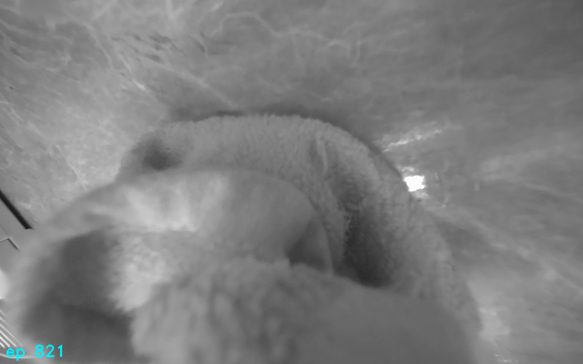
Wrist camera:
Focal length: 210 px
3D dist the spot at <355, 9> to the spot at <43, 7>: 0.119 metres
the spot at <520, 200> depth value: 0.075 metres
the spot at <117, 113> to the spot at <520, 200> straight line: 0.160 metres
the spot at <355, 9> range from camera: 0.062 metres
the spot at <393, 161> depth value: 0.077 metres
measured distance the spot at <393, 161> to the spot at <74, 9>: 0.131 metres
